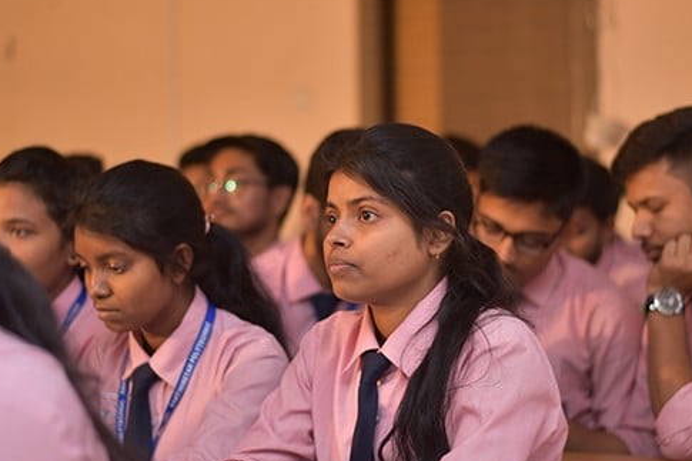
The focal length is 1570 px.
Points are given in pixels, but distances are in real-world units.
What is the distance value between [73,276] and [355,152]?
1430mm

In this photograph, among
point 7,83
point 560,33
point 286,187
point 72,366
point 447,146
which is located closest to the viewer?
point 72,366

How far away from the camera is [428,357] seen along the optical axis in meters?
2.52

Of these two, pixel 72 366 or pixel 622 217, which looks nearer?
pixel 72 366

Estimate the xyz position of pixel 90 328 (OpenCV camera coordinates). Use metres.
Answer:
(-0.57, 0.22, 3.50)

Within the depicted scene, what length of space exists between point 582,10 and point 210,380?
3.37 metres

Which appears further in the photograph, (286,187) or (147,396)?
(286,187)

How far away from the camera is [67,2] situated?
292 inches

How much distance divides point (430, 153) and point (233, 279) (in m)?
0.75

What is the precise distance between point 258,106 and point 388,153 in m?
4.23

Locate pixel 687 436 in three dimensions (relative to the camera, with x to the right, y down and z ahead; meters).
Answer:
(0.68, 0.41, 3.11)

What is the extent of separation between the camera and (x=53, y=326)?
151 cm

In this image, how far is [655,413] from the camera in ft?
10.8

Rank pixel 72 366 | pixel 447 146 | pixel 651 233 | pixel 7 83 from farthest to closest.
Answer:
pixel 7 83, pixel 651 233, pixel 447 146, pixel 72 366

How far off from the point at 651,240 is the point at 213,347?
1.08 m

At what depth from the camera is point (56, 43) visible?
749 centimetres

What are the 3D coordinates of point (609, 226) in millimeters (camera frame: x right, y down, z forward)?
(881, -14, 5223)

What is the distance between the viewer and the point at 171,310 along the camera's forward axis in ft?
10.3

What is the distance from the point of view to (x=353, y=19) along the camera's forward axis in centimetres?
647

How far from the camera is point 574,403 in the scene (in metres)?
3.79

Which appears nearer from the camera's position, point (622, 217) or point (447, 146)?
point (447, 146)

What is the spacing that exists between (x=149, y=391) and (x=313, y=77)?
3629 millimetres

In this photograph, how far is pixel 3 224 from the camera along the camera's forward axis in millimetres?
3814
